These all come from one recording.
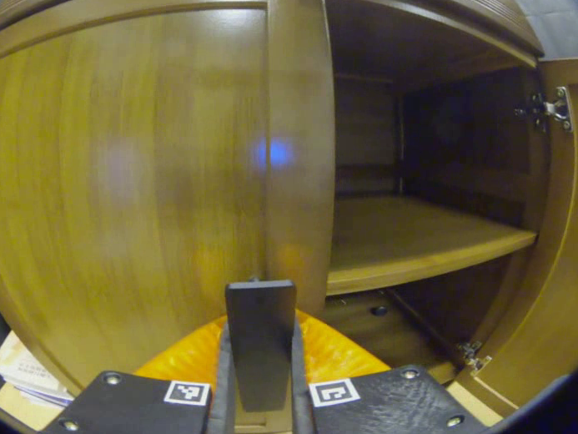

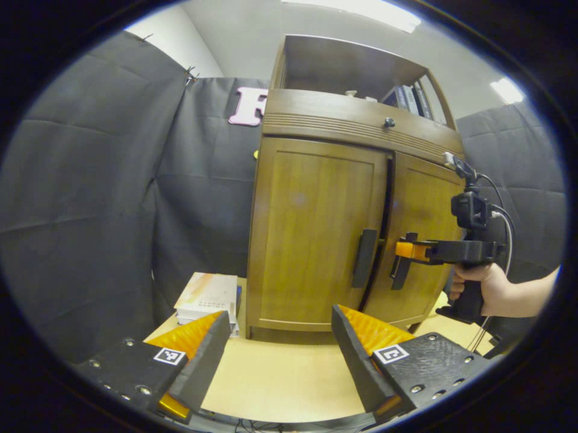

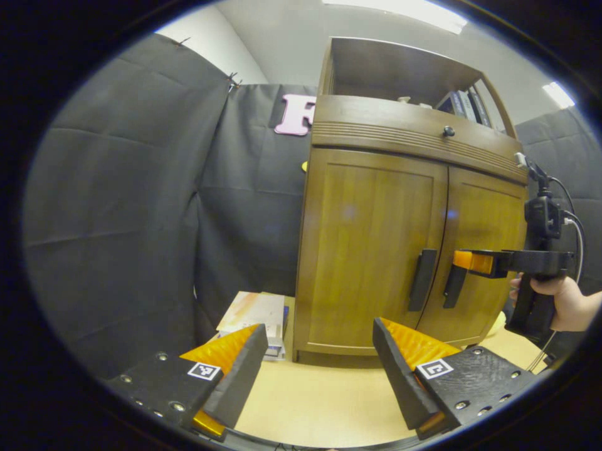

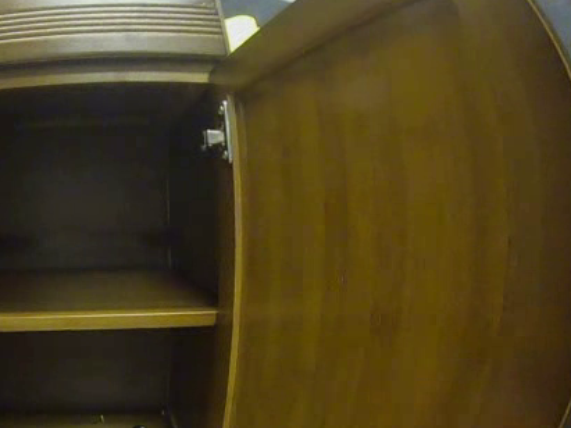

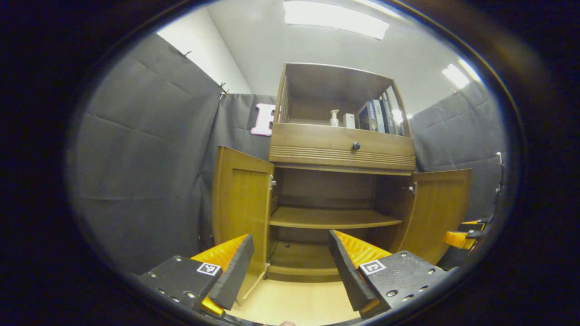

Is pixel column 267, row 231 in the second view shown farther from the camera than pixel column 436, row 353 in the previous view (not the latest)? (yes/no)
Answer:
yes
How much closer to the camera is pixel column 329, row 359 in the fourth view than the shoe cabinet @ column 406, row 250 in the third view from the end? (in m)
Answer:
0.156
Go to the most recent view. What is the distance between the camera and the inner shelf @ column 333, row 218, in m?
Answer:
0.554
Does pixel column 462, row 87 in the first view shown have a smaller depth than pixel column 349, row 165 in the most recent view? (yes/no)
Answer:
yes
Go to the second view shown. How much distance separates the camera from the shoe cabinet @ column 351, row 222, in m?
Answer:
0.434
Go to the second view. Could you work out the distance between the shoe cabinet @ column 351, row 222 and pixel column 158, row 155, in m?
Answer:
0.945
